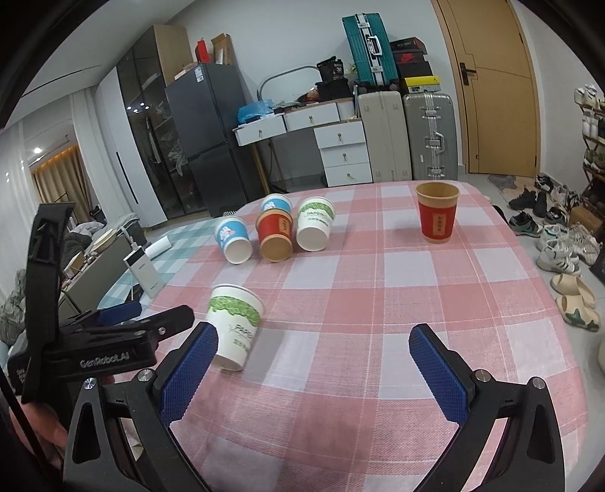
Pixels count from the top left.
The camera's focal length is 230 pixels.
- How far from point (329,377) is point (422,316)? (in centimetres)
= 12.8
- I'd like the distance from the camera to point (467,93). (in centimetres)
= 130.9
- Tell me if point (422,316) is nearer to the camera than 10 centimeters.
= No.
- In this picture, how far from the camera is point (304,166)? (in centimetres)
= 216.3
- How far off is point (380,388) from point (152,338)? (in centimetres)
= 20.0
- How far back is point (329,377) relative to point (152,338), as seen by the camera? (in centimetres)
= 8.8
